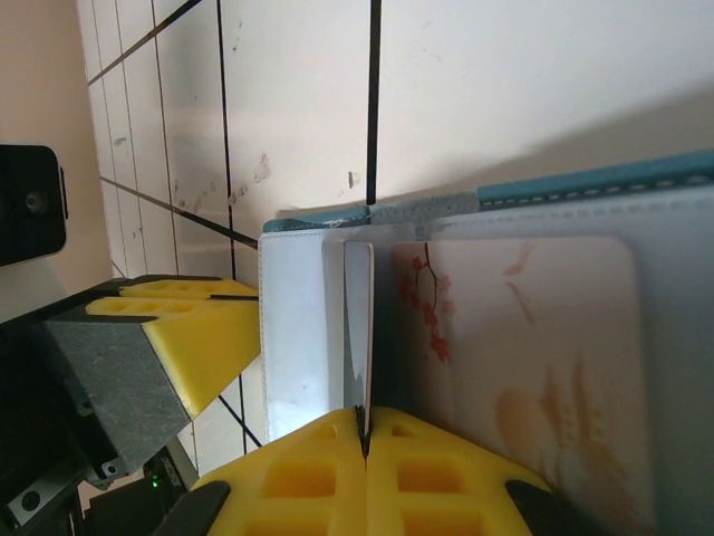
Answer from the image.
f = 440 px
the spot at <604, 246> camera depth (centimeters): 6.2
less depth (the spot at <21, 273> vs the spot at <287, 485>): spot at <287, 485>
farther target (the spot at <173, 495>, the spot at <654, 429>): spot at <173, 495>
